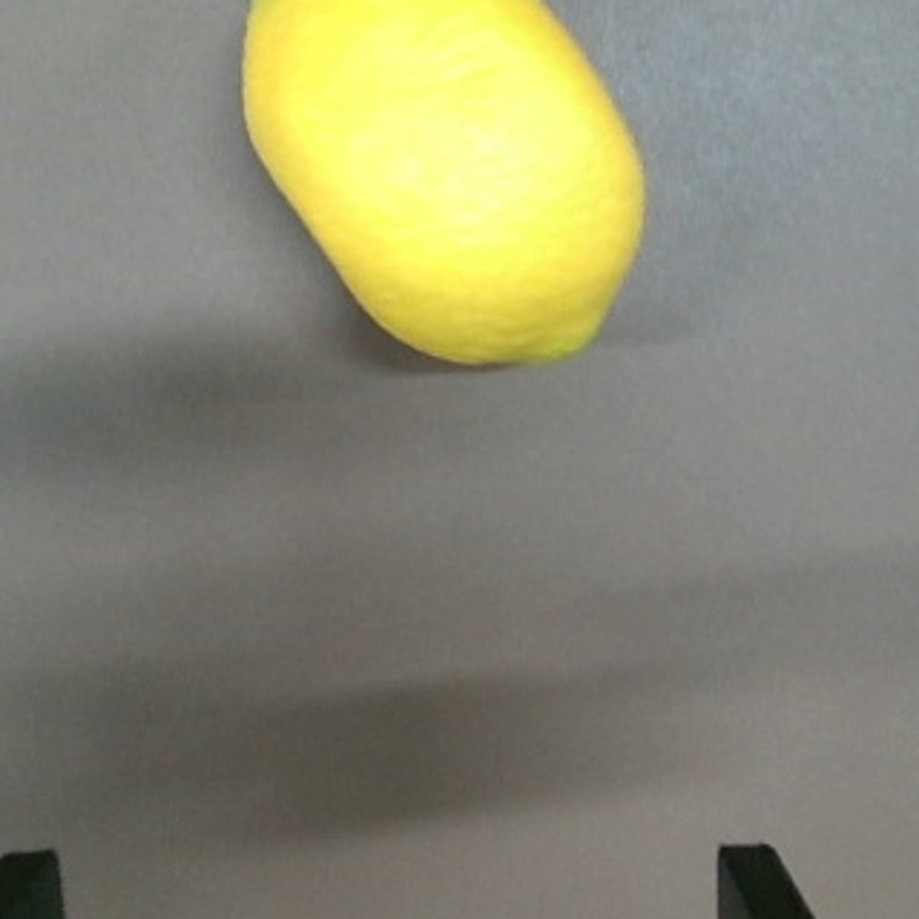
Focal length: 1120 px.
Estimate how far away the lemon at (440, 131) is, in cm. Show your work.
Real size: about 5.5 cm
Opposite edges: (304, 225), (572, 41)
Size in the image = sqrt((572 - 304)^2 + (225 - 41)^2) = 325 px
Distance from the camera = focal length * real size / size in the image = 1120 * 5.5 / 325 = 19.0 cm
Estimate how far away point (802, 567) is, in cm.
25.0
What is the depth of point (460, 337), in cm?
19.2
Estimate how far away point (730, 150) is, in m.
0.233
